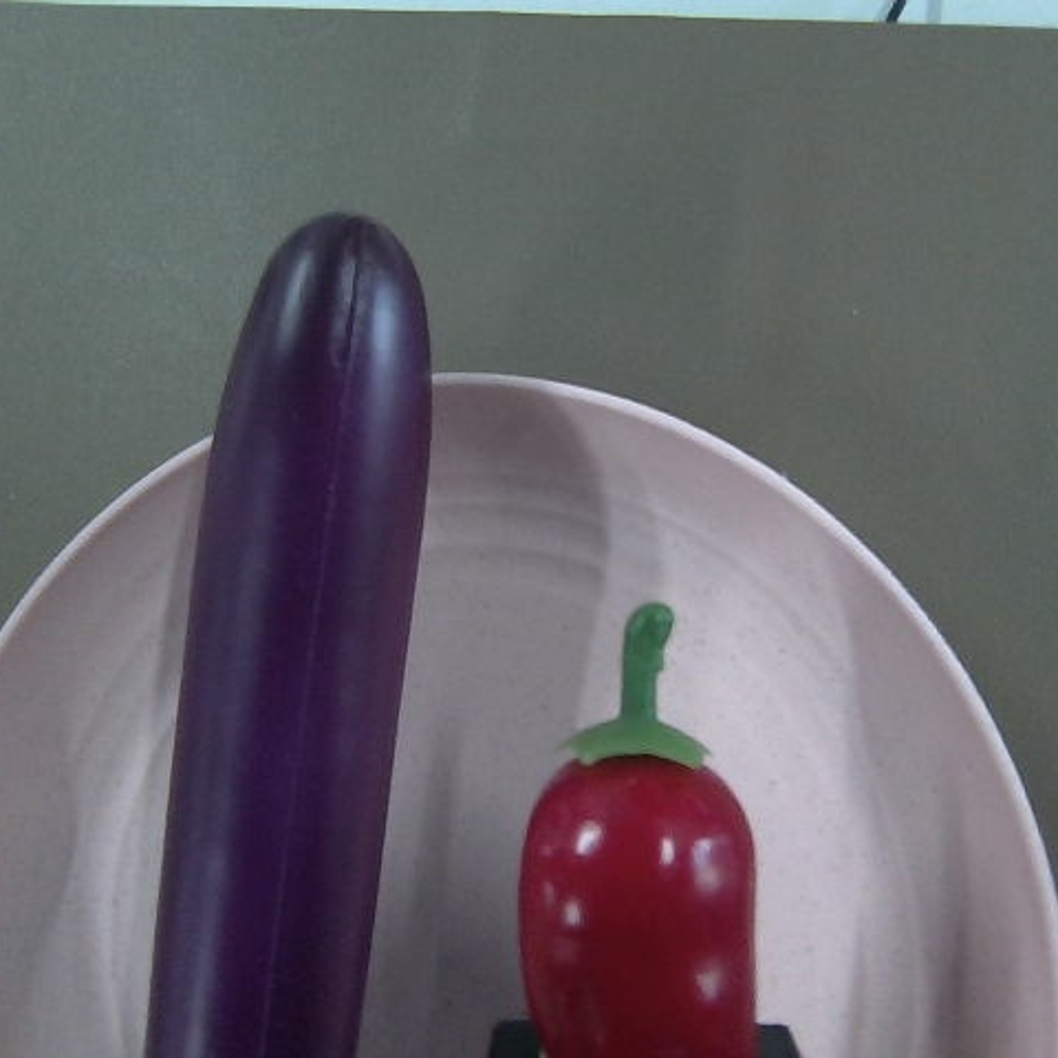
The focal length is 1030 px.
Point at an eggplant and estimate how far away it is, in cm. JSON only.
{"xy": [318, 457], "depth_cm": 16.9}
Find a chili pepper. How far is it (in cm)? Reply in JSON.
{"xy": [638, 891], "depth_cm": 15.2}
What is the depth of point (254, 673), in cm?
16.8
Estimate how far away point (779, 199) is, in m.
0.230
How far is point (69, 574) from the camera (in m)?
0.219
